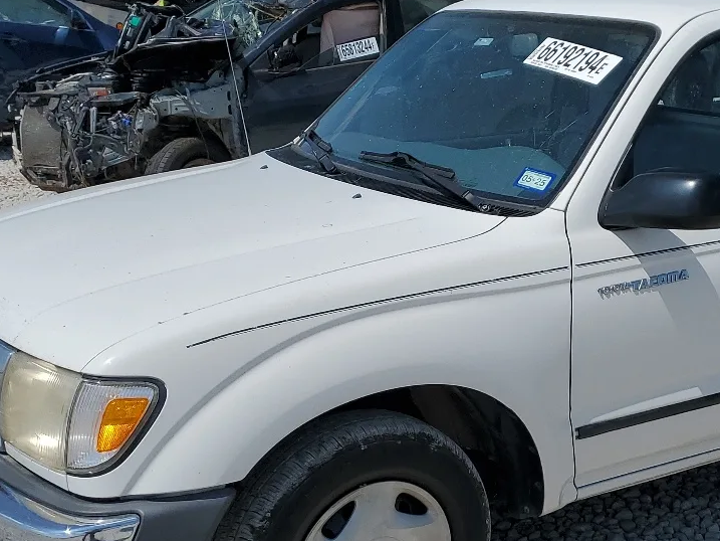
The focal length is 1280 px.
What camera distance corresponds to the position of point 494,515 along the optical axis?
4.27 metres

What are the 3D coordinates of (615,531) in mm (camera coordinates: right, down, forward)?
(891, 914, 4384)

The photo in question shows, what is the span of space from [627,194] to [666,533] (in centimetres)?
143

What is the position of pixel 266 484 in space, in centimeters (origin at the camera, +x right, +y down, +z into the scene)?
(-23, 53, 323)

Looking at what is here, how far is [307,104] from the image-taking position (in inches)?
357

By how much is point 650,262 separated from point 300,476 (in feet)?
3.91

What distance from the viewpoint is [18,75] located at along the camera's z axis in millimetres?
12480

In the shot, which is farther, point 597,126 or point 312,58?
point 312,58

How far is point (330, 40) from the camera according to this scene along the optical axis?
30.3ft

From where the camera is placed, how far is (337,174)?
419 cm

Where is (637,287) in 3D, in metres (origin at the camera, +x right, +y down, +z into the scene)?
(0.79, 0.05, 3.61)

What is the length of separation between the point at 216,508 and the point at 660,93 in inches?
69.6

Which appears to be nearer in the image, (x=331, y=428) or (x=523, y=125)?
(x=331, y=428)

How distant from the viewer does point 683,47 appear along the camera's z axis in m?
3.84

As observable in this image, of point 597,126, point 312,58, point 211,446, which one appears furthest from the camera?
point 312,58

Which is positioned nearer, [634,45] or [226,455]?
[226,455]

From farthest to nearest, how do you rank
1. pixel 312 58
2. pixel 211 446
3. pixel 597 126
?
1. pixel 312 58
2. pixel 597 126
3. pixel 211 446

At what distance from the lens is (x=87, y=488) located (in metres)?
3.11

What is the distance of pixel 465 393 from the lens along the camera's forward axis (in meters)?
3.57

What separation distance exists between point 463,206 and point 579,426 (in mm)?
719

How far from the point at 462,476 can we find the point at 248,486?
598 mm

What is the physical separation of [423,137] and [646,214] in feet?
3.02

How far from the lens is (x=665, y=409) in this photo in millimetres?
3759
